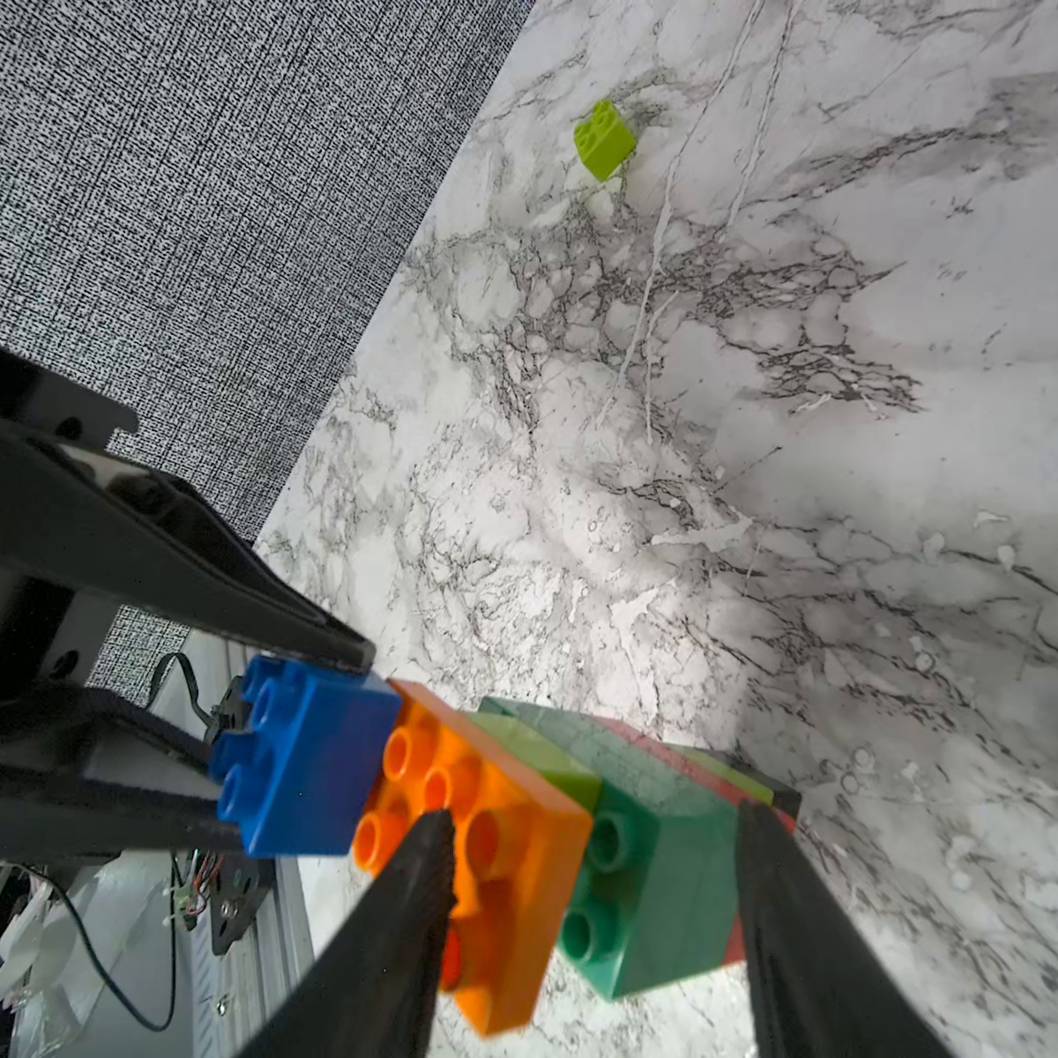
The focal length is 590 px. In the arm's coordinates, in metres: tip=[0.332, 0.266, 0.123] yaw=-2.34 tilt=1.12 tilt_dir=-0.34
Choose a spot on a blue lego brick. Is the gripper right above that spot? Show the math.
Blue lego brick: at (298, 769)
Where the gripper would land: (596, 851)
Offset right in the image ~ -0.051 m
Offset up in the image ~ 0.012 m
Image right, in the arm's axes = (cos(yaw), sin(yaw)) = (cos(-2.34), sin(-2.34)) = (-0.696, -0.718)
Image up, in the arm's axes = (-sin(yaw), cos(yaw)) = (0.718, -0.696)
Move = offset right * image right + offset up * image up = -0.051 * (-0.696, -0.718) + 0.012 * (0.718, -0.696) = (0.044, 0.028) m
New position = tip + move = (0.332, 0.266) + (0.044, 0.028) = (0.376, 0.294) m
Distance to move = sqrt(0.044**2 + 0.028**2) = 0.052 m
Lined up (within 0.02 m)? 0.052 >= 0.02, so no
